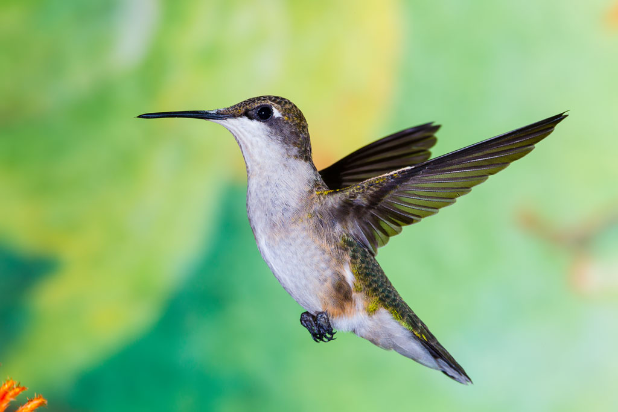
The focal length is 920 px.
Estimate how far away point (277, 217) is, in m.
0.181
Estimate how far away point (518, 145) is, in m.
0.172
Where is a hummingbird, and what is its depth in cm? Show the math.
Pixel: (354, 216)
Edge pixels: (144, 114), (468, 377)
Size in the image = √((468 - 144)² + (377 - 114)²) = 417 px
True size ≈ 8.5 cm
Depth = focal length × true size / size in the image = 920 × 8.5 / 417 = 18.8 cm
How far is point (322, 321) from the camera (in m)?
0.189
